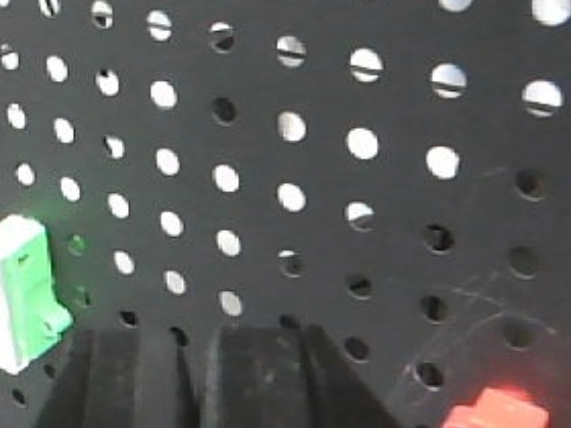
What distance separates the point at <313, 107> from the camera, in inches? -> about 8.0 inches
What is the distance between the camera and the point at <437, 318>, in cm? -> about 21.0 centimetres
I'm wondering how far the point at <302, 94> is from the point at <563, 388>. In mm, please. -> about 75 millimetres
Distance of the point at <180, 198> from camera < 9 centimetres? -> no
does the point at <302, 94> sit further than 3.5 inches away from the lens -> yes
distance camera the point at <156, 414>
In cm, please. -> about 9.6 centimetres
